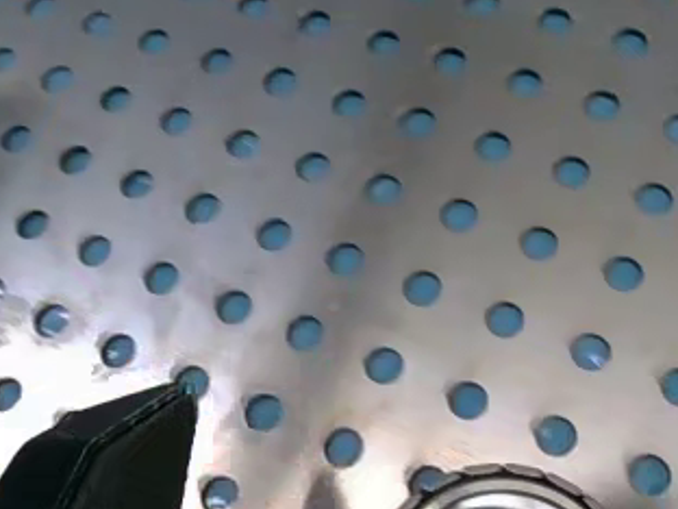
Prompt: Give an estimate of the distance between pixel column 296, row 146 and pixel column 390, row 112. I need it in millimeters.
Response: Around 21 millimeters, point to point.

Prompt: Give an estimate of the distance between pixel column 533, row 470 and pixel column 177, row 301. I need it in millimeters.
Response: Around 78 millimeters, point to point.

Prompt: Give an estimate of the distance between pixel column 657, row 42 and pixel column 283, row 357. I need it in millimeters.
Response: Around 104 millimeters, point to point.

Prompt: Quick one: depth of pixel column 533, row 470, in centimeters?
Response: I'd estimate 14.2 centimeters.

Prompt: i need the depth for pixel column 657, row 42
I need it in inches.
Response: 7.2 inches, roughly.

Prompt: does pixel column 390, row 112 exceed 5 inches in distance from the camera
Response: yep

